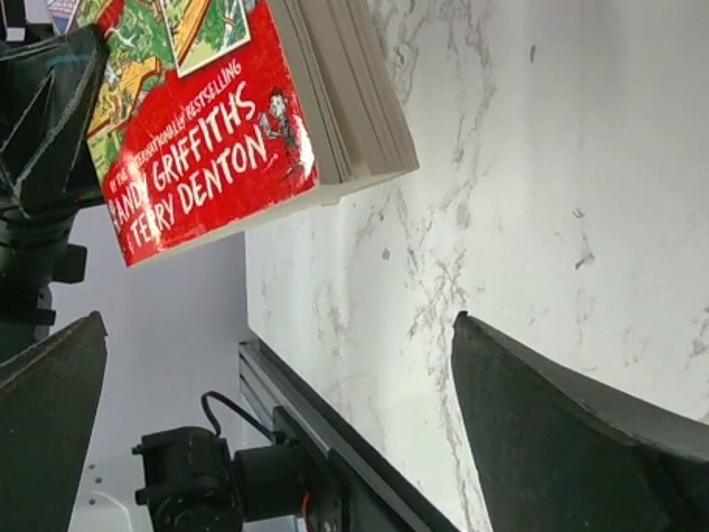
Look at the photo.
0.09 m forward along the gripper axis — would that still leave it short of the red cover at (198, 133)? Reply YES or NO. NO.
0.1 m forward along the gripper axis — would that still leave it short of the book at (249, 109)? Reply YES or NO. NO.
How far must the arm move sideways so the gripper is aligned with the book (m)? Left: 0.007 m.
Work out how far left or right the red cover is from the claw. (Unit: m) Left: 0.024 m.
